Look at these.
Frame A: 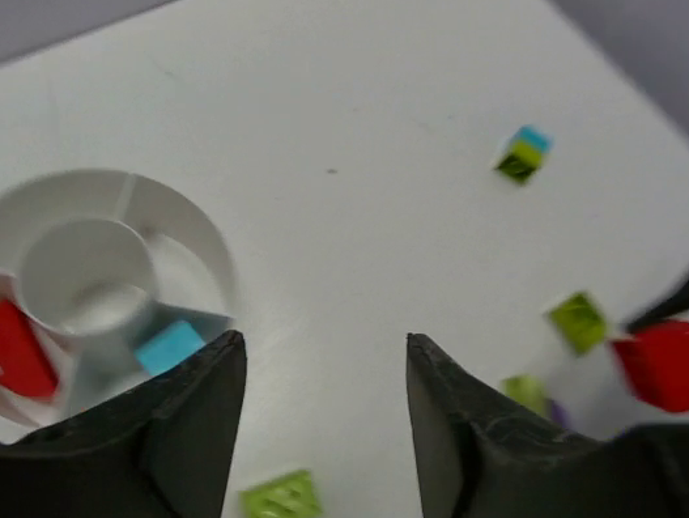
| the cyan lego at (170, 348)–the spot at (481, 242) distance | 294 mm |
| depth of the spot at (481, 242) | 459 mm |
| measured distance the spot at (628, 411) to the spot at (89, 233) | 434 mm |
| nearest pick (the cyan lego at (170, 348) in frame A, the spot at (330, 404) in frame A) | the cyan lego at (170, 348) in frame A |
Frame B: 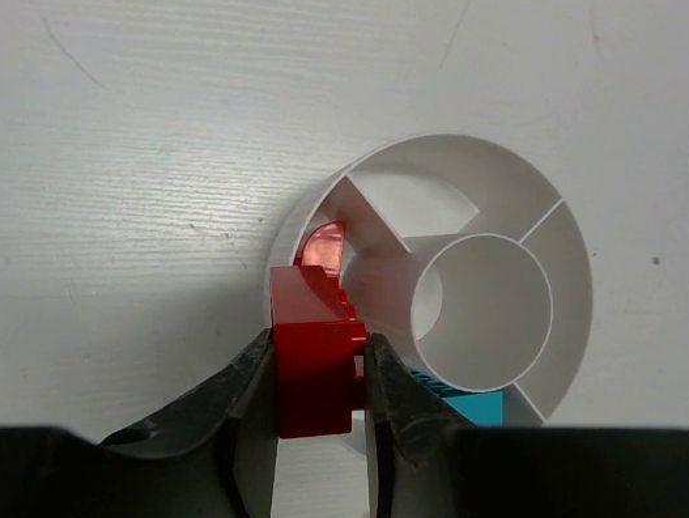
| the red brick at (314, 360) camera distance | 129 mm |
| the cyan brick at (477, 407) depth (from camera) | 226 mm |
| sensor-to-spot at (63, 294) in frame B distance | 261 mm |
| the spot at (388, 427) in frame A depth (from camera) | 371 mm |
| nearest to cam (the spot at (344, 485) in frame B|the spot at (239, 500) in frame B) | the spot at (239, 500) in frame B |
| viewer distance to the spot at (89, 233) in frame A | 262 mm |
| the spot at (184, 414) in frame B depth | 85 mm |
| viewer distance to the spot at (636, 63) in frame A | 638 mm |
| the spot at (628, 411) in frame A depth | 430 mm |
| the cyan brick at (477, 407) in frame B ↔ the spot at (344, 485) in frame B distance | 121 mm |
